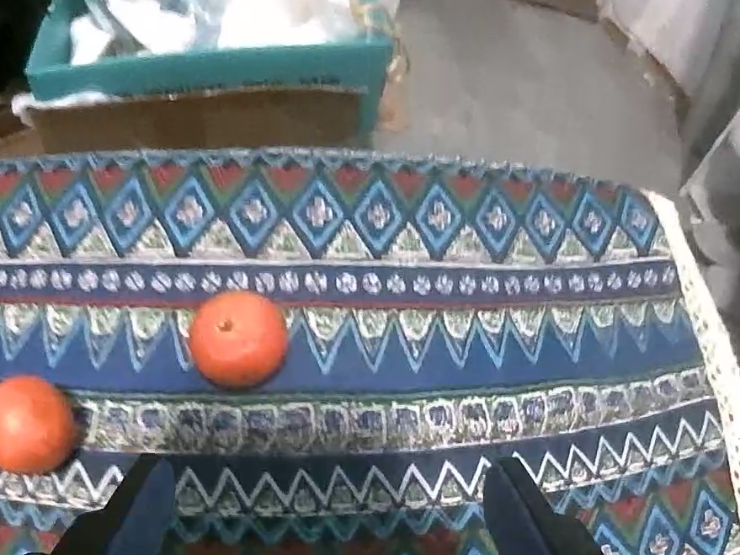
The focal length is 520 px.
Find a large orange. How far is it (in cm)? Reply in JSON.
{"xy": [240, 340], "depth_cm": 22.7}
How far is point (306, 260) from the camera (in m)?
0.289
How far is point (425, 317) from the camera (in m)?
0.287
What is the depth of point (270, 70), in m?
0.436
